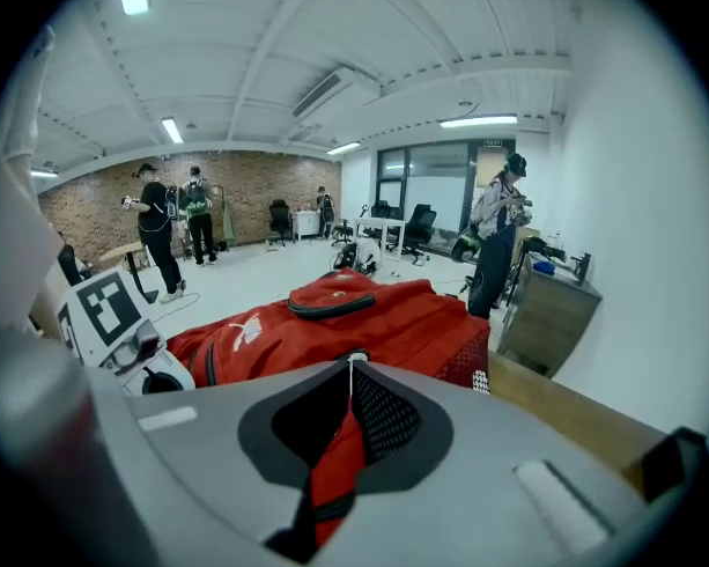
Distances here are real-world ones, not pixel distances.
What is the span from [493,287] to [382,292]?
5.717ft

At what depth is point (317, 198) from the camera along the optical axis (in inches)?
188.95

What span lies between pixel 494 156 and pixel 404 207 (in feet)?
7.854

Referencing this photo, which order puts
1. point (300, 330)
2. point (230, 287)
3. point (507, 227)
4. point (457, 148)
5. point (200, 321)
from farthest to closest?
point (457, 148) → point (230, 287) → point (200, 321) → point (507, 227) → point (300, 330)

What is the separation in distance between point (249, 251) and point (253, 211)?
4.077 ft

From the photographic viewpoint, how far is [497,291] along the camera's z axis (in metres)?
1.402

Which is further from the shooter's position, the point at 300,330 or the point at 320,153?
the point at 320,153

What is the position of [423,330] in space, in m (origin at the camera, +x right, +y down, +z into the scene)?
(0.070, 0.048, 0.168)

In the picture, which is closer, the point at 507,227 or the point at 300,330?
the point at 300,330

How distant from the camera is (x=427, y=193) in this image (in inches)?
145.28

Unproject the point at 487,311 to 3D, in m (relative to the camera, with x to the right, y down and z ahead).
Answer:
(1.309, 0.289, 1.474)

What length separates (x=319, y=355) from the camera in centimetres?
14.0

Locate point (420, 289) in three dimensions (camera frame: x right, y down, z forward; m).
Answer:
(0.079, 0.008, 0.202)

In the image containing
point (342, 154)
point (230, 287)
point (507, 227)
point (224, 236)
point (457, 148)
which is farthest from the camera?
point (342, 154)

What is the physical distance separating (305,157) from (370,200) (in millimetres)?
2297

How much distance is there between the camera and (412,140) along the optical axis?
3387 mm

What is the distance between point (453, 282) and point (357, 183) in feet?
13.530

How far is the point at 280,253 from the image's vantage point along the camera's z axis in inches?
138.45

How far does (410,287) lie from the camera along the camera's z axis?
0.199 metres

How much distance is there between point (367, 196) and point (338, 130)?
1.932 metres

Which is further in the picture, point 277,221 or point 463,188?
point 277,221

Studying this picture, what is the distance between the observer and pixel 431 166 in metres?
3.387

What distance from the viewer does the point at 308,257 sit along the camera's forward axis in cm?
335.9
